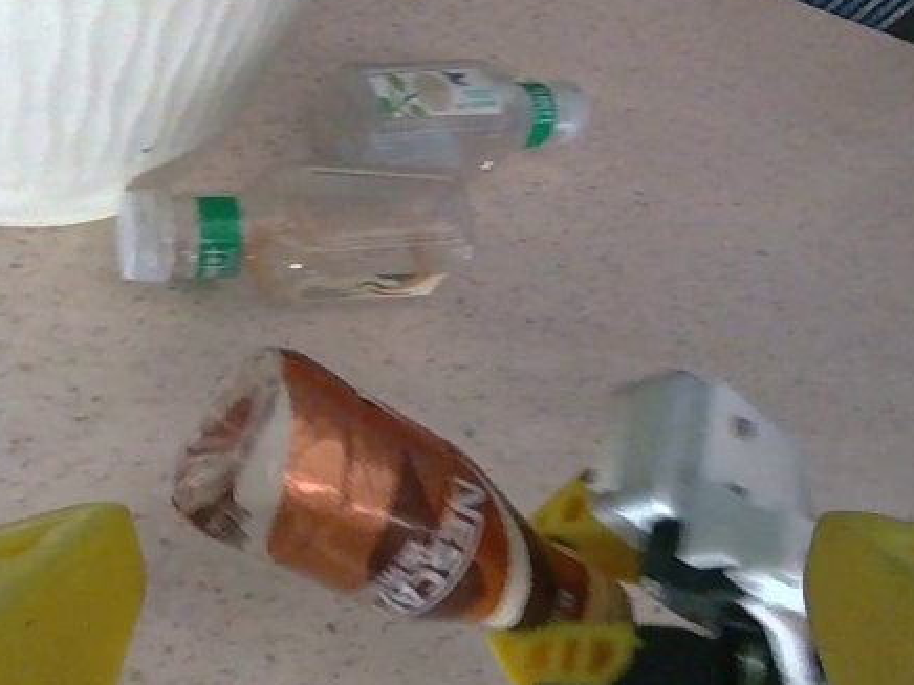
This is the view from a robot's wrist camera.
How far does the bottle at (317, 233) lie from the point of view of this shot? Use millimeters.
373 mm
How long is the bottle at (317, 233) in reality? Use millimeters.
161 mm
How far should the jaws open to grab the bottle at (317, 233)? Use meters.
0.063 m
